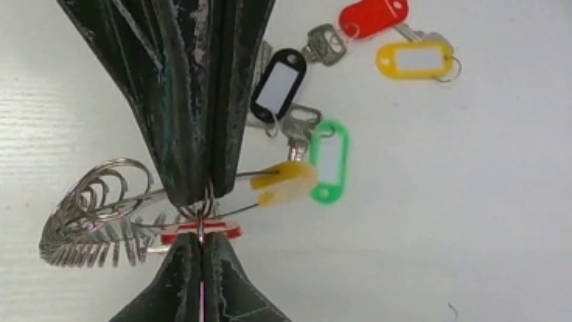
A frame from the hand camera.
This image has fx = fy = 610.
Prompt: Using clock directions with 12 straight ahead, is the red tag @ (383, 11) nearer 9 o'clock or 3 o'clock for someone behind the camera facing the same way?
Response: 3 o'clock

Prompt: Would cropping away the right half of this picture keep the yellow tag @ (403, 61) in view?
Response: no

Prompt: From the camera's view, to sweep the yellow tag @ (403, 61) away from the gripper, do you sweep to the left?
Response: no

